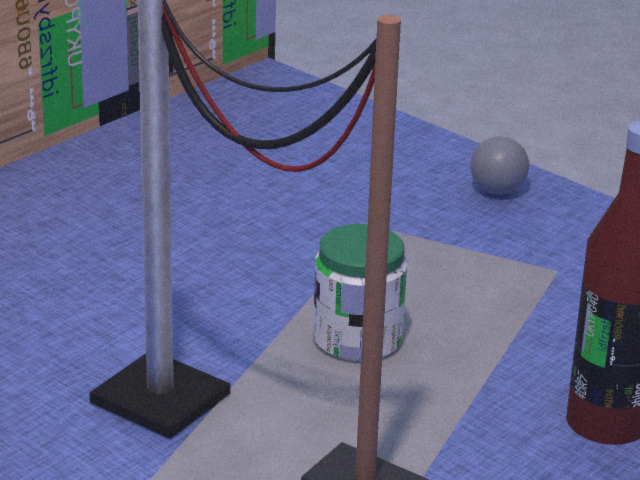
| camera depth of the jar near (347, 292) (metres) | 1.7 |
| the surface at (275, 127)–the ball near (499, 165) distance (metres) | 0.3 |
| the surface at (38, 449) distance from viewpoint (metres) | 1.6 |
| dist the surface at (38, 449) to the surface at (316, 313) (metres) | 0.3 |
